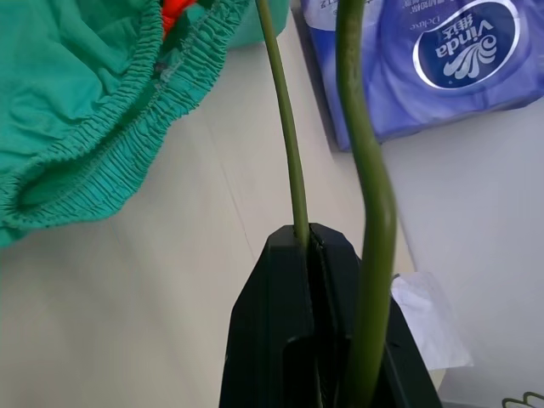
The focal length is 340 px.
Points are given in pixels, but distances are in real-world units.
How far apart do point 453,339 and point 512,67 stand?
339 millimetres

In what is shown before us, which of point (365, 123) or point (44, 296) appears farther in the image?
point (44, 296)

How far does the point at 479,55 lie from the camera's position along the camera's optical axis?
1.372ft

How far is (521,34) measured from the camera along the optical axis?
408mm

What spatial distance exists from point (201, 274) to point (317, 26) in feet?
1.217

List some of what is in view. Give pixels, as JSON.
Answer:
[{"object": "wire", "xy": [290, 144]}]

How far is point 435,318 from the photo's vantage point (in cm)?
39.4

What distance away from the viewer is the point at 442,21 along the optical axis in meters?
0.423

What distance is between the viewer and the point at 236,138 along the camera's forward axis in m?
0.325

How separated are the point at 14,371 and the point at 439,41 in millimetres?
522

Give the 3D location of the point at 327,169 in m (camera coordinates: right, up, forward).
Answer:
(0.081, 0.048, 0.466)

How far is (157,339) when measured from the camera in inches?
8.92

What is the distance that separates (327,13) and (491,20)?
0.202m

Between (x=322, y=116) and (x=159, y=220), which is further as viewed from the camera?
(x=322, y=116)

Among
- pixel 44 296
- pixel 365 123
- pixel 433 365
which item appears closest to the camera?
pixel 365 123

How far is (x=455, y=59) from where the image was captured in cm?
42.4

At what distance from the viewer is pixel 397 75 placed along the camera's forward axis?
1.433 feet

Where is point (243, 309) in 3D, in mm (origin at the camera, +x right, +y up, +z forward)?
(-5, -20, 65)
